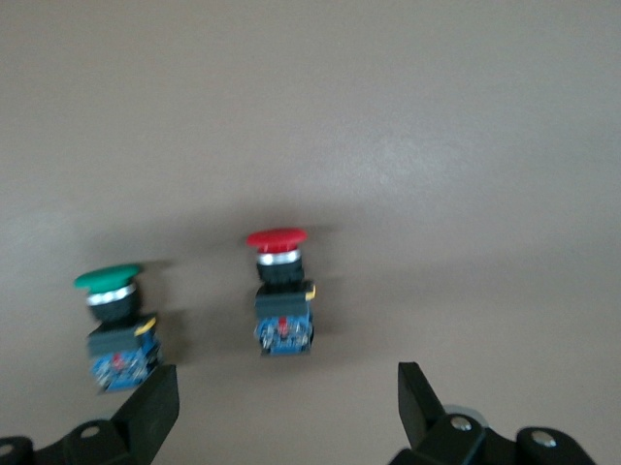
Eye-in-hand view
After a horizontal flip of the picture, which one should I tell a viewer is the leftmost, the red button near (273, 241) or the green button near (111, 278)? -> the red button
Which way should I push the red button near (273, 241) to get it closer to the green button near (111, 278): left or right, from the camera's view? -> left
